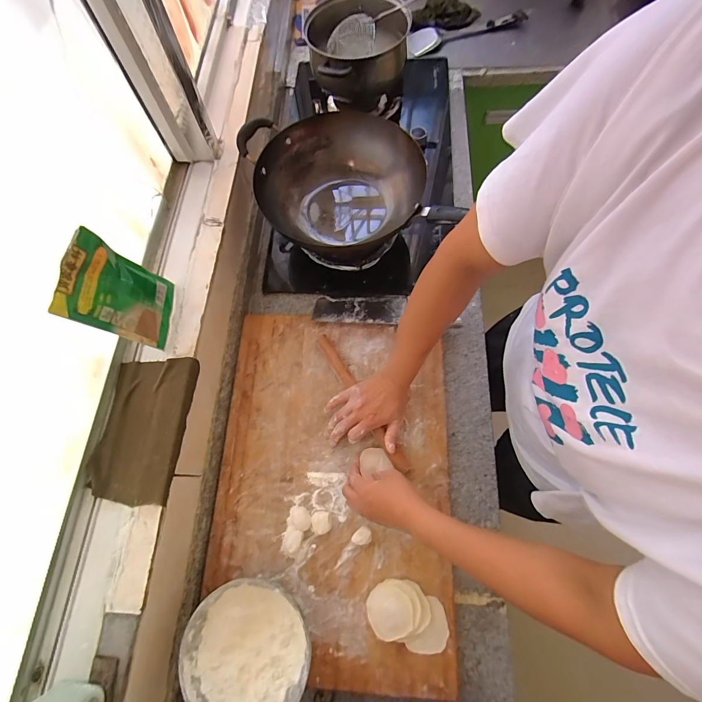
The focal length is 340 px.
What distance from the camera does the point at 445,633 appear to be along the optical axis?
487 mm

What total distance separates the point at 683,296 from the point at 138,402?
0.604 meters

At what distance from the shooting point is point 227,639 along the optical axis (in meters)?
0.468

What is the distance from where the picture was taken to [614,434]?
276 mm

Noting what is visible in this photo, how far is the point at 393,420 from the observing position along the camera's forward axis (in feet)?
1.822

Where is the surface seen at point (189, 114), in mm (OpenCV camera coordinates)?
(-284, -412, 602)

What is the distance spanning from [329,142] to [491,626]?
91.7cm

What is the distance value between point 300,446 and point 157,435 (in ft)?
0.732

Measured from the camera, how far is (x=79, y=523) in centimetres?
43.9

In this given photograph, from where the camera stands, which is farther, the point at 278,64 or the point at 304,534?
the point at 278,64

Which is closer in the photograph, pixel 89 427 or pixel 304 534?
pixel 89 427

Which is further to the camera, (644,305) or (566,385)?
(566,385)

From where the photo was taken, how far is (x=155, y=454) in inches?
18.48

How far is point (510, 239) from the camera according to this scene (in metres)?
0.342

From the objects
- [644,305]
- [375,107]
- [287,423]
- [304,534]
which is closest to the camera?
[644,305]

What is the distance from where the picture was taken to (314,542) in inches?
21.07

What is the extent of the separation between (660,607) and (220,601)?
495 mm

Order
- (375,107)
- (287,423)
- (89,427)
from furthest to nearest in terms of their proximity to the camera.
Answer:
(375,107) > (287,423) > (89,427)

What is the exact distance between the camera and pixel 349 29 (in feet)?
2.534

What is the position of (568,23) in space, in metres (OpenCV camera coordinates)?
(0.615, -0.928, 0.999)

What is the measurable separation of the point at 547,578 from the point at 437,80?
42.42 inches

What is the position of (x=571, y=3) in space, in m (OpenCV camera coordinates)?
(0.606, -0.958, 0.973)

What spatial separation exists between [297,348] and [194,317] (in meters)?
0.193
